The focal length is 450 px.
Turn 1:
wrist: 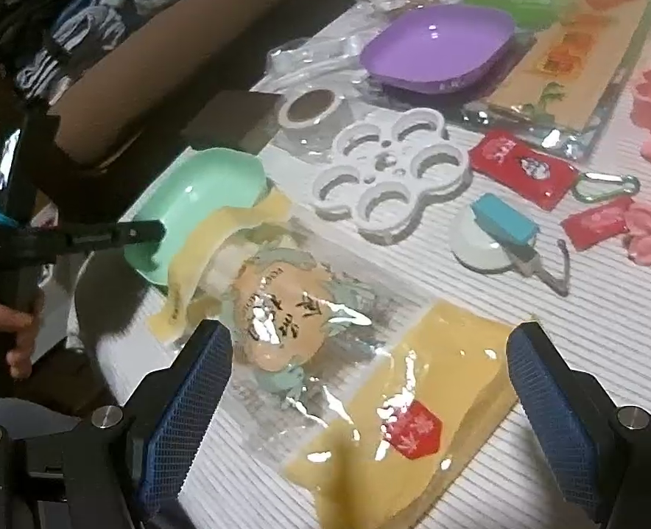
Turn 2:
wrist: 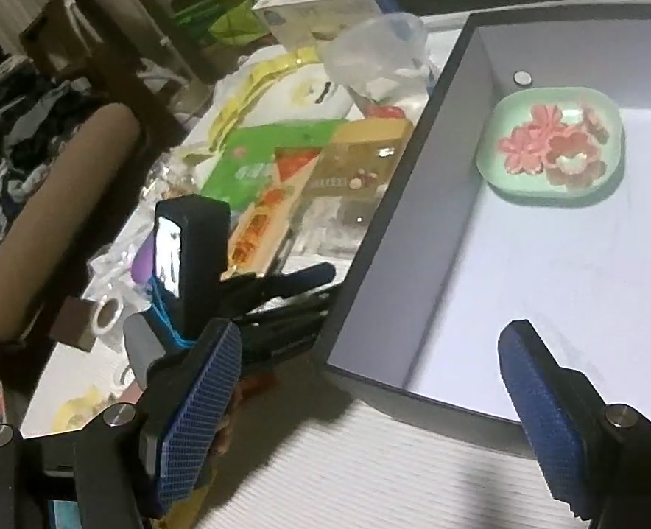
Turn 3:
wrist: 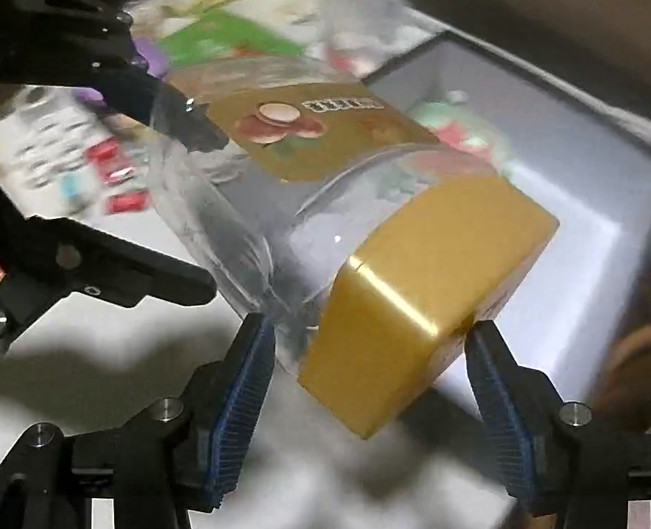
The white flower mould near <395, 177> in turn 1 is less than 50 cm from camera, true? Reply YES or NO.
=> YES
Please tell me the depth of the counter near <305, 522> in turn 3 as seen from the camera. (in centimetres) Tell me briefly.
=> Somewhere near 29.0 cm.
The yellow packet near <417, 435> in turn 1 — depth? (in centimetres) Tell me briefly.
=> Roughly 19.4 cm.
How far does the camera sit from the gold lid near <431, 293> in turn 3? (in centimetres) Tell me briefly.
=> It's about 8.9 cm away.
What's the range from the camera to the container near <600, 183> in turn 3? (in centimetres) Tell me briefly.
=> 41.5 cm or so.
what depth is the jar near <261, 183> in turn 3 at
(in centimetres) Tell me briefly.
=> Somewhere near 11.9 cm.
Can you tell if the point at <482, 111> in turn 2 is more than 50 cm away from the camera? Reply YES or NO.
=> NO
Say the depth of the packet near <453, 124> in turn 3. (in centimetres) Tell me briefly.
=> That's 47.0 cm.
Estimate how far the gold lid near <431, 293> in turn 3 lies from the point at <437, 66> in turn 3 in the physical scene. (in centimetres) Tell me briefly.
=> Best guess: 45.0 cm.
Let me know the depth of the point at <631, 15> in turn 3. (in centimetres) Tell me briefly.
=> Roughly 79.8 cm from the viewpoint.
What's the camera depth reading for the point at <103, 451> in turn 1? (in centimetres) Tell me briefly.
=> About 7.3 cm from the camera.
